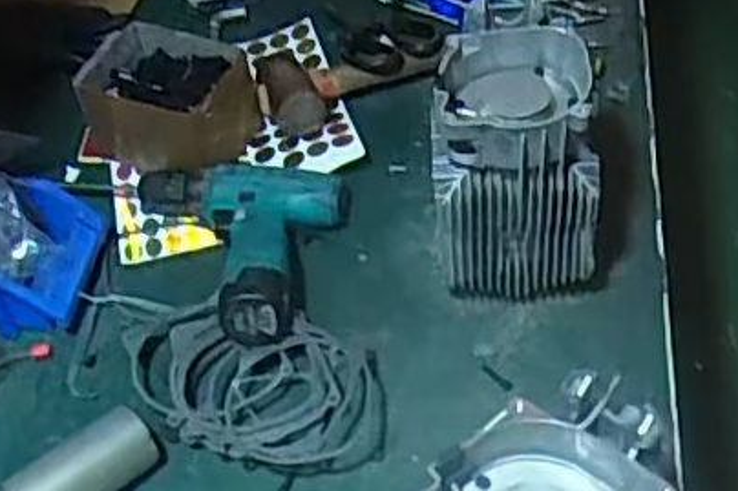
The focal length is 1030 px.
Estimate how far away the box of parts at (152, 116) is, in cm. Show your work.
Edge pixels: (73, 91), (257, 91)
Physical span ≈ 17.6 cm
Span in pixels = 257 - 73 = 184 px
Distance from the camera = focal length * physical span / span in pixels = 1030 * 17.6 / 184 = 98.5 cm
